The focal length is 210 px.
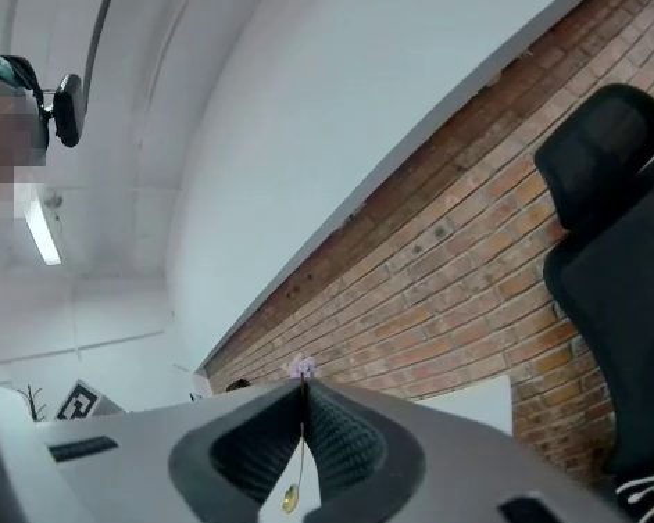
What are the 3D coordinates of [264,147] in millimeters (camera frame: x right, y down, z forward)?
(-285, -548, 914)

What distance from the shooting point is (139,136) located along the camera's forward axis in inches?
52.01

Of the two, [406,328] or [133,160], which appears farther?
[133,160]

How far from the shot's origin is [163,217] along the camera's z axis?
7.021 ft

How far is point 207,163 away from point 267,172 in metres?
0.88

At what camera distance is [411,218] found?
664mm

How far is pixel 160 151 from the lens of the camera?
1.55 meters

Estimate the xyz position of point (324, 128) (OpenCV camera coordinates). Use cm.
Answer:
(-0.1, -47.3, 68.7)

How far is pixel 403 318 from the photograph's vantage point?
27.18 inches

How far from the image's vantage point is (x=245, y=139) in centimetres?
102.8

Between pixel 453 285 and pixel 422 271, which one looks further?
pixel 422 271

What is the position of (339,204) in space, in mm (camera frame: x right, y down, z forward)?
(41, -182, 667)

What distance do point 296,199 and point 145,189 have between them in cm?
212.5

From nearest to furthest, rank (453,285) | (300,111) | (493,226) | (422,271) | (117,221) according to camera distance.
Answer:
(493,226) → (453,285) → (422,271) → (300,111) → (117,221)

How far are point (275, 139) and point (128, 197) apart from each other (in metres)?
2.09

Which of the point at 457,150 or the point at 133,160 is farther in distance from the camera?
the point at 133,160

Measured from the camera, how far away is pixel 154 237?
2.30m

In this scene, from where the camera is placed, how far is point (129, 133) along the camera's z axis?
1.24 meters

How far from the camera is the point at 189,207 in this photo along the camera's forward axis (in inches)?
67.84

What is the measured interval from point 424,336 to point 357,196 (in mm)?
505

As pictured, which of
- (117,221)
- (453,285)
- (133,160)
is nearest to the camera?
(453,285)

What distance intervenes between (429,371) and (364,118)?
83.3 centimetres

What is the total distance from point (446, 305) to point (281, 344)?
90.9 centimetres
